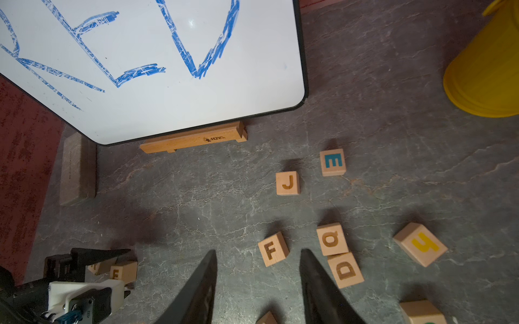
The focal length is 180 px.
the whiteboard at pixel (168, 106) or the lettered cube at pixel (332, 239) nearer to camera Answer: the lettered cube
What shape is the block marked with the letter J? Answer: A cube
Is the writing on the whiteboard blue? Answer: Yes, it is blue
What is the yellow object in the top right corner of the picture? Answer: A yellow bucket or similar container
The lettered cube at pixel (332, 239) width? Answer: 1.2 in
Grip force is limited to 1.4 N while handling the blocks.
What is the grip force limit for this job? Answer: 1.4 N
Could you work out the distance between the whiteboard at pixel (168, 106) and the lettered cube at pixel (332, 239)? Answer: 11.1 in
